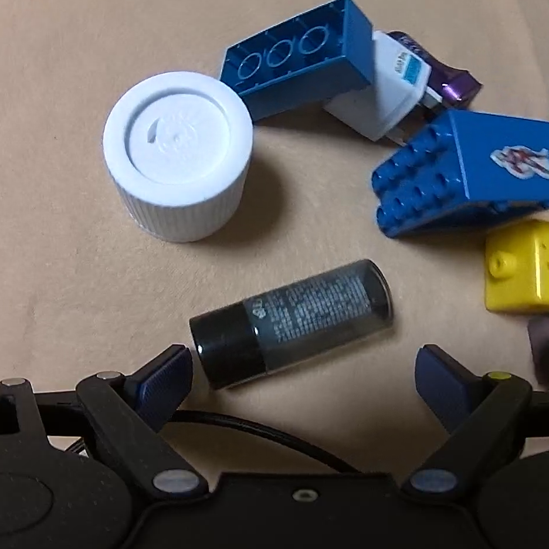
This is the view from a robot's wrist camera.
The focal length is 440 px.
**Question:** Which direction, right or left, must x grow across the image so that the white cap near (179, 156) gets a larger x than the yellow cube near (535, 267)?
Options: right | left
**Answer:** left

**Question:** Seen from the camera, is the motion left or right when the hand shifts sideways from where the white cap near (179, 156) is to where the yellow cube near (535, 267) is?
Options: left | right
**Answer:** right

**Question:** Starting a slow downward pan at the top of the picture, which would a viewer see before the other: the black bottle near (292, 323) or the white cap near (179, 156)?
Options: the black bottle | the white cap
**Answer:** the white cap

